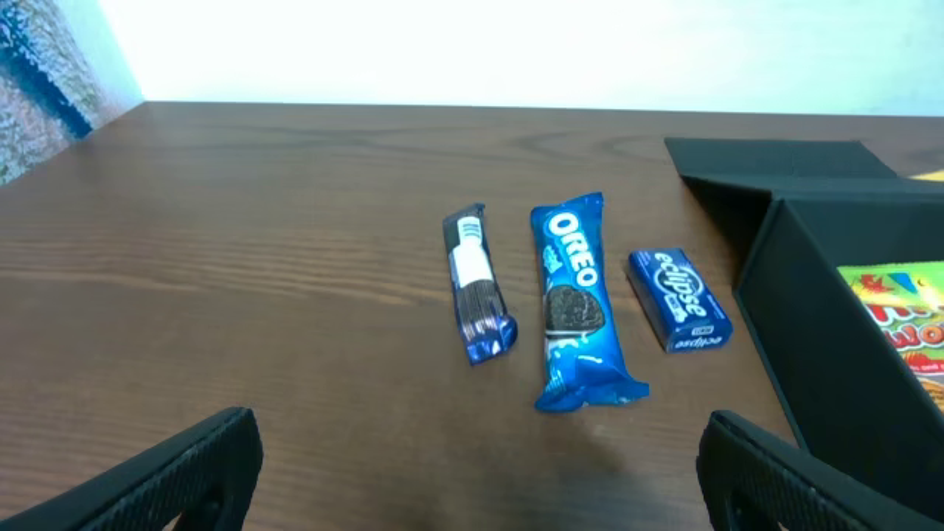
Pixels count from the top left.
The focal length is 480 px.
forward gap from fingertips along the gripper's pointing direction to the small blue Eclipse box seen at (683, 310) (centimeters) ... 18
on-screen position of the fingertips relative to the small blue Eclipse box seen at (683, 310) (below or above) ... below
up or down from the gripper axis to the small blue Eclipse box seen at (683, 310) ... down
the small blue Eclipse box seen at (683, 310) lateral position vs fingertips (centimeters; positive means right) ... 13
